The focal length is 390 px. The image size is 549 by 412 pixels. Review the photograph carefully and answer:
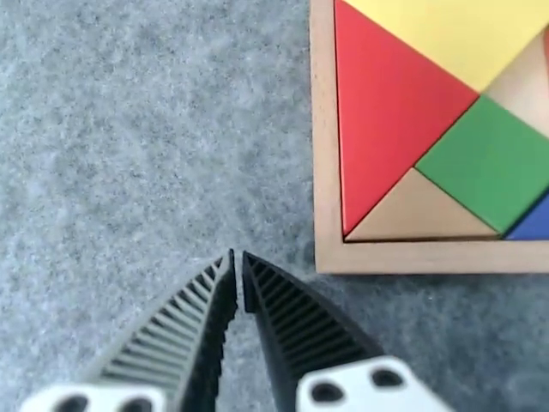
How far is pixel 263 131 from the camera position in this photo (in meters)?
0.160

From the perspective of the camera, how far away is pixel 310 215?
14.8 centimetres

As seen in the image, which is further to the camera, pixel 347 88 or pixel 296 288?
pixel 347 88

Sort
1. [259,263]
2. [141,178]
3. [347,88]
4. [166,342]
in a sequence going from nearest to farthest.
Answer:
[166,342]
[259,263]
[347,88]
[141,178]

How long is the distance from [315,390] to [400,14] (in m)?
0.138

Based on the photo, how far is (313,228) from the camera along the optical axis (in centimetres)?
14.7

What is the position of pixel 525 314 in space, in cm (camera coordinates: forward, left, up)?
(12.8, -8.3, -3.5)

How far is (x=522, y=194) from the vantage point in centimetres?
12.6

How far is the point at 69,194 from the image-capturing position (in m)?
0.171

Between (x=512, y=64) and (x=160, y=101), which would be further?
(x=160, y=101)

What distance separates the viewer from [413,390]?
0.071m

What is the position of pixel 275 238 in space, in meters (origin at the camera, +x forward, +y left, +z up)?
(0.149, -0.001, -0.012)

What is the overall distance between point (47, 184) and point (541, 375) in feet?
0.668

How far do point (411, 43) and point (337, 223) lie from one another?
73 millimetres

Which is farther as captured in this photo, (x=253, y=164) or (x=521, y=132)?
(x=253, y=164)

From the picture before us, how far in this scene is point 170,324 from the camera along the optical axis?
92mm

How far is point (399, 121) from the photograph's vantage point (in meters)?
0.139

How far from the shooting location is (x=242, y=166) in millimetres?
158

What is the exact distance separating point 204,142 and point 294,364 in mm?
107

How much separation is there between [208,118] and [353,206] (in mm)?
74

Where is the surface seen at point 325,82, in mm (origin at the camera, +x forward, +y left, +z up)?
(148, -20, 48)

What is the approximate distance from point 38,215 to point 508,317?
18.9 cm

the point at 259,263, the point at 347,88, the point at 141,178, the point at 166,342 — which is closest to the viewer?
the point at 166,342
